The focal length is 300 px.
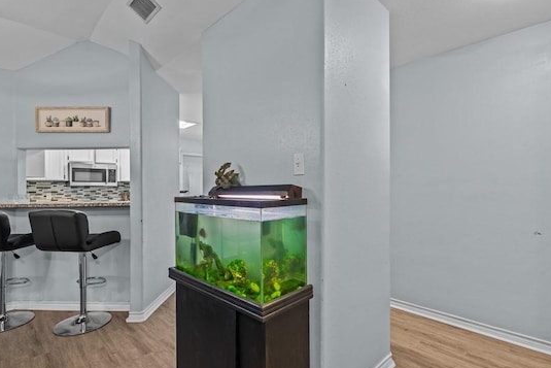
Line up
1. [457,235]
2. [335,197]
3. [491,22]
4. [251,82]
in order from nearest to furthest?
[335,197]
[251,82]
[491,22]
[457,235]

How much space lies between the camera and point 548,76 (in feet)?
7.20

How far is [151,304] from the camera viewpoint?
2929 mm

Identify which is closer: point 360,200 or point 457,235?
point 360,200

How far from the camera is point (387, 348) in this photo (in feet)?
6.60

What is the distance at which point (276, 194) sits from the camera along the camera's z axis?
1.51 metres

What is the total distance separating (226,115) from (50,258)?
95.1 inches

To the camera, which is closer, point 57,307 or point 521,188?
point 521,188

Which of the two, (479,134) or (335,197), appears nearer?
(335,197)

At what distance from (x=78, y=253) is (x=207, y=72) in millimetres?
1921

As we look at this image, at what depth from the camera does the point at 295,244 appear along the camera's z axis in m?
1.48

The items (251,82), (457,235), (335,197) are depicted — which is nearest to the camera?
(335,197)

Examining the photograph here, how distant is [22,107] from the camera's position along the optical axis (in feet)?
9.73

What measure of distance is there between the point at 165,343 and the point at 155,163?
67.4 inches

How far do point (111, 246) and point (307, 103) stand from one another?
8.06 feet

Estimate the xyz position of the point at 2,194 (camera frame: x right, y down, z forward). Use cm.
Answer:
(-277, 10, 291)

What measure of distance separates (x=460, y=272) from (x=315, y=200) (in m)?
1.86

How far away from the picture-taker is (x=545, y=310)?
222 centimetres

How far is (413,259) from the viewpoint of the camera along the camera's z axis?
287cm

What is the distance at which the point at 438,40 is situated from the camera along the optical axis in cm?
247

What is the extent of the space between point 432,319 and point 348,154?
6.61 ft

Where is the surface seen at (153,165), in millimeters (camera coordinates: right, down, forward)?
(-1273, -194, 3047)

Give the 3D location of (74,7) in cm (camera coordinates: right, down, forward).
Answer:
(-162, -142, 232)
